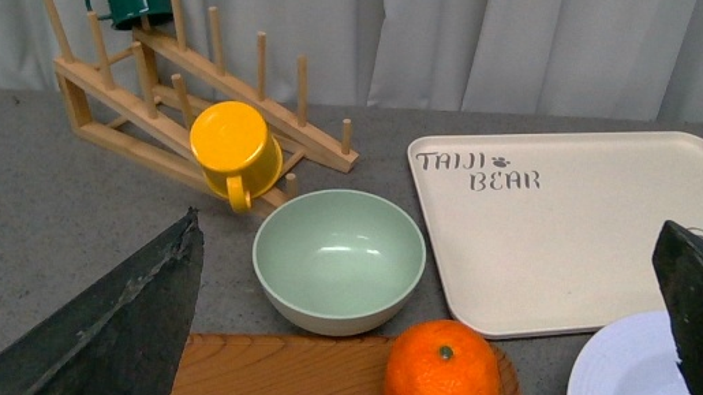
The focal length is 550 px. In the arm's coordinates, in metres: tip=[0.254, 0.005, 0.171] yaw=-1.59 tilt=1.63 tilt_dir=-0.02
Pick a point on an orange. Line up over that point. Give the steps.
Orange: at (444, 384)
Going straight down, the gripper lands: below the picture
Offset right in the picture ≈ 0.036 m
Offset up in the picture ≈ 0.135 m
Picture right, in the arm's axes = (cos(yaw), sin(yaw)) = (cos(-1.59), sin(-1.59)) = (-0.019, -1.000)
Picture up, in the arm's axes = (-sin(yaw), cos(yaw)) = (1.000, -0.019)
Move = offset right × picture right + offset up × picture up = 0.036 × (-0.019, -1.000) + 0.135 × (1.000, -0.019) = (0.134, -0.039) m
Goal = tip + move = (0.254, 0.005) + (0.134, -0.039) = (0.388, -0.034) m
Distance to move = √(0.134² + (-0.039)²) = 0.140 m
Lined up before moving (within 0.02 m)? 0.140 ≥ 0.02, so no
